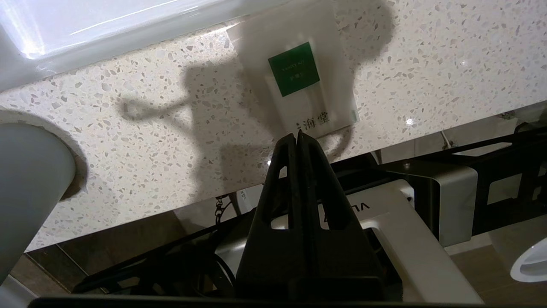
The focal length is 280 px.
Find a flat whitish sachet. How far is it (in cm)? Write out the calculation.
Location: (299, 81)
Edge pixels: (274, 78), (314, 61)
Span in pixels = √((314 − 274)² + (78 − 61)²) = 43 px
Real span ≈ 2.9 cm
Distance from the camera = focal length × real span / span in pixels = 280 × 2.9 / 43 = 18.9 cm
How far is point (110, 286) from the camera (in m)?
0.386
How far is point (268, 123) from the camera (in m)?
0.211
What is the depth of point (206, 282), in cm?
39.2
